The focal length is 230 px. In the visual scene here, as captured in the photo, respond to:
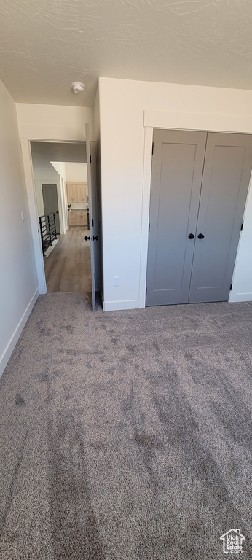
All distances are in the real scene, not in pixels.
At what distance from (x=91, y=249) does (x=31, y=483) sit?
204 cm

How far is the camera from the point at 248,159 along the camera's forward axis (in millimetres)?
2678

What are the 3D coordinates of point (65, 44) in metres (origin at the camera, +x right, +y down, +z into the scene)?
(-0.44, -1.73, 1.71)

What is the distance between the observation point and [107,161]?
240cm

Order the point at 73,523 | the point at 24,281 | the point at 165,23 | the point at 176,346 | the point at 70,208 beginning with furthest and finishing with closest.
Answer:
1. the point at 70,208
2. the point at 24,281
3. the point at 176,346
4. the point at 165,23
5. the point at 73,523

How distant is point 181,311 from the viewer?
2939mm

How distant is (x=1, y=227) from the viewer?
201cm

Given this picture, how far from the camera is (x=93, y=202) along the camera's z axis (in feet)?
9.64

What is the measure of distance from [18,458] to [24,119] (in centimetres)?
325

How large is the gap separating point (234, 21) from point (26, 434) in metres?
2.87

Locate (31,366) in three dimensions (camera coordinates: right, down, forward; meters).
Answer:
(-0.79, 0.72, 1.94)

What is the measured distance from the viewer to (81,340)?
7.51 ft

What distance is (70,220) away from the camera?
39.2ft

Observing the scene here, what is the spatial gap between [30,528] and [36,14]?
8.90 feet

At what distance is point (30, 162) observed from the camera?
288cm

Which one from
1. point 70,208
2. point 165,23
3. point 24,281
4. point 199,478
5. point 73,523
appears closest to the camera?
point 73,523

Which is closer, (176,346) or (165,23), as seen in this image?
(165,23)

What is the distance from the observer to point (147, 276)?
2924 mm

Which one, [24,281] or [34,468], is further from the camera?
[24,281]

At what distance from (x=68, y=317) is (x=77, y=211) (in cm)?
1028

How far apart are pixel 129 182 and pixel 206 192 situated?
94 centimetres

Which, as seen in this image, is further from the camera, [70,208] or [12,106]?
[70,208]

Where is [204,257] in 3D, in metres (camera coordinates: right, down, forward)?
(1.01, -0.29, 2.99)
